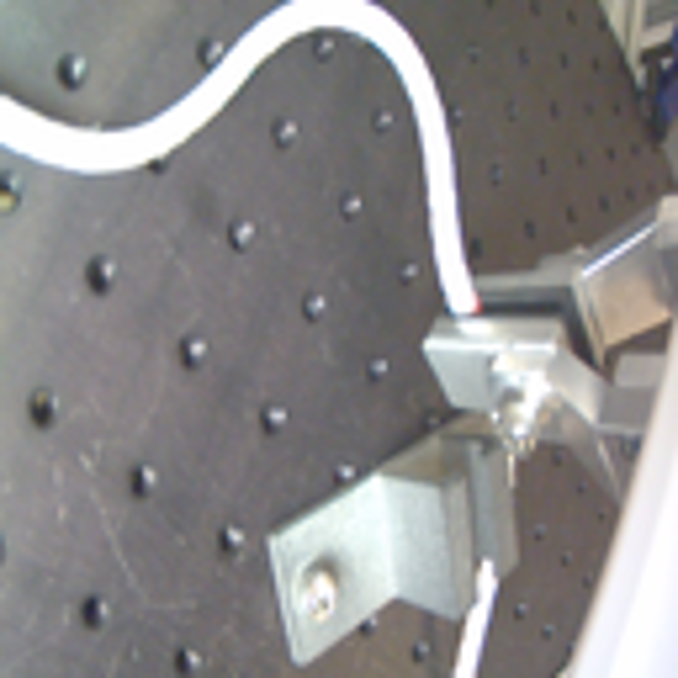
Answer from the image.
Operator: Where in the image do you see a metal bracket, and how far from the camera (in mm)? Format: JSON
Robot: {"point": [399, 532], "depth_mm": 146}
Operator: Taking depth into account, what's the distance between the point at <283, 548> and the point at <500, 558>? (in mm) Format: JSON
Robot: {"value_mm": 60}
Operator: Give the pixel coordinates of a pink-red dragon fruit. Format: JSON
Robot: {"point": null}
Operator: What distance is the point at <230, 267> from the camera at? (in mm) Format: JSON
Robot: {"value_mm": 126}
